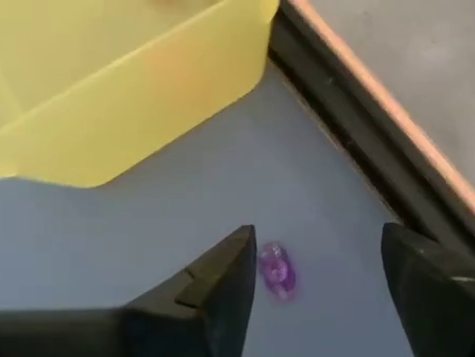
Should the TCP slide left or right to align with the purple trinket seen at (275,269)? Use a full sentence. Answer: To center on the purple trinket seen at (275,269), the arm must translate left.
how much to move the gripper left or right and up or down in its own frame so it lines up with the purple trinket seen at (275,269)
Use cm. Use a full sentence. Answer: The sideways and vertical offset from the gripper's axis to the purple trinket seen at (275,269) is 1.4 cm left and 2.8 cm down.
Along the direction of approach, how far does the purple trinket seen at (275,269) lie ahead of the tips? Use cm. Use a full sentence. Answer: Only counting the approach direction, the purple trinket seen at (275,269) is forward of the fingertip plane by 2.8 cm.
